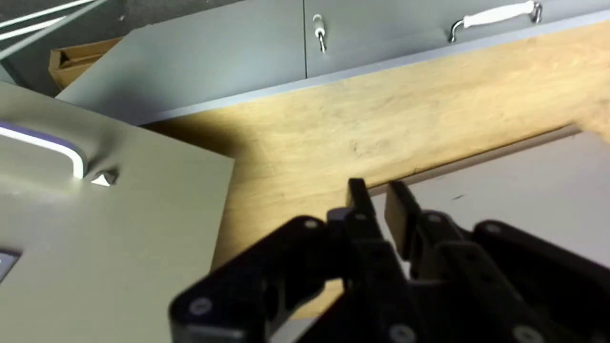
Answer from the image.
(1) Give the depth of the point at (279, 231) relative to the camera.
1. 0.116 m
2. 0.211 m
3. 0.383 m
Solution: 1
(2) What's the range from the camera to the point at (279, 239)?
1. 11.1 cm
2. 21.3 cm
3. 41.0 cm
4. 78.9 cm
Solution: 1
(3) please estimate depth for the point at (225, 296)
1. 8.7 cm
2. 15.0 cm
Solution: 1
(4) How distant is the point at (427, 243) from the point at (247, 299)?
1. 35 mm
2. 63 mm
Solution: 2
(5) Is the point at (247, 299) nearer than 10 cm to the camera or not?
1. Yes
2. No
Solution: 1
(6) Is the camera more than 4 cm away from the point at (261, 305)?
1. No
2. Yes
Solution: 2
